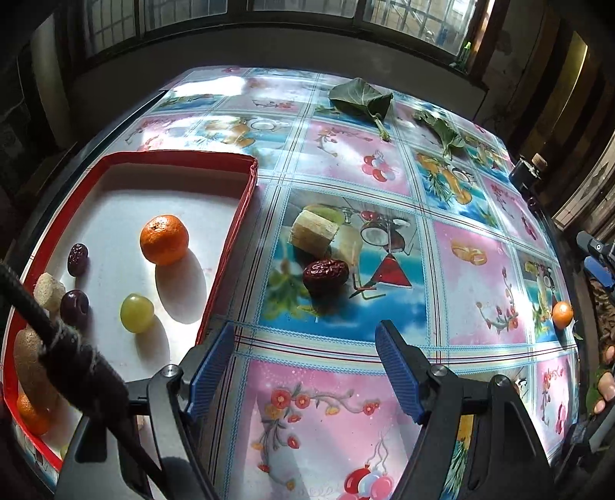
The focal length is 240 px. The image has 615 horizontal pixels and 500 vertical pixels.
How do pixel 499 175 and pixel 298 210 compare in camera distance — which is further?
pixel 499 175

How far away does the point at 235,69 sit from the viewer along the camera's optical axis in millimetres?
375

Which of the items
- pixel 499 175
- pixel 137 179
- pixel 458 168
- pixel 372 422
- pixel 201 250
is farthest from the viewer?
pixel 499 175

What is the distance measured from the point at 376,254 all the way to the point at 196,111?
335mm

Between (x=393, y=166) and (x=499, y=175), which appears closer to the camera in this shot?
(x=393, y=166)

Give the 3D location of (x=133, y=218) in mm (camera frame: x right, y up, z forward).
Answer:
(-156, 38, 173)

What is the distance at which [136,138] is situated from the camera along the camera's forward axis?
24.7 centimetres

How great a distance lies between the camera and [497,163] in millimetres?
344

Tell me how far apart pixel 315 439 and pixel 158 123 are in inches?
16.69

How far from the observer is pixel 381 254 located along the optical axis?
186mm

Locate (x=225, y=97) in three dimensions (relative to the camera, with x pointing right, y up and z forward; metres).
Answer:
(-0.135, 0.274, 0.315)

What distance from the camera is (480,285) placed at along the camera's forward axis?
0.183m

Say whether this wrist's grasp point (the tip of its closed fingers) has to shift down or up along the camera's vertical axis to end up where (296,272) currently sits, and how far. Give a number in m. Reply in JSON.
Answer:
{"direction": "up", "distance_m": 0.026}

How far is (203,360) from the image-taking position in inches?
3.11

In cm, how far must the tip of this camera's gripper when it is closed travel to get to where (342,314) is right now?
3.7

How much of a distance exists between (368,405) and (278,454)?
2.54 inches

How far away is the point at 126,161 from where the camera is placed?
0.615ft

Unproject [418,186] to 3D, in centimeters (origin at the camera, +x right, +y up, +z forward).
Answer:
(12.9, 8.4, 24.0)

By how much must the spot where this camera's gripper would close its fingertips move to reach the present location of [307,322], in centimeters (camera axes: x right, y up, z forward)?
(0.2, -0.6, 2.1)

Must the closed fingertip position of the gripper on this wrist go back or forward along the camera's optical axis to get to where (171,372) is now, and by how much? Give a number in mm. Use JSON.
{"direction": "back", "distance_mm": 62}

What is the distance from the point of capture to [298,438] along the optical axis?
0.112 m

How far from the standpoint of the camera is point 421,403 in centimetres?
6.3

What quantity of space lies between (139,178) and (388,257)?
0.257m

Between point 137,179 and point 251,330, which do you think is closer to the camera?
point 251,330

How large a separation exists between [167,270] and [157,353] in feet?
0.201

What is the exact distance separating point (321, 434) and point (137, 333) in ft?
0.431

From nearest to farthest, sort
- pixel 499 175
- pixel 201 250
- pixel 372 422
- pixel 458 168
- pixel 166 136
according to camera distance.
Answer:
pixel 372 422
pixel 201 250
pixel 166 136
pixel 458 168
pixel 499 175
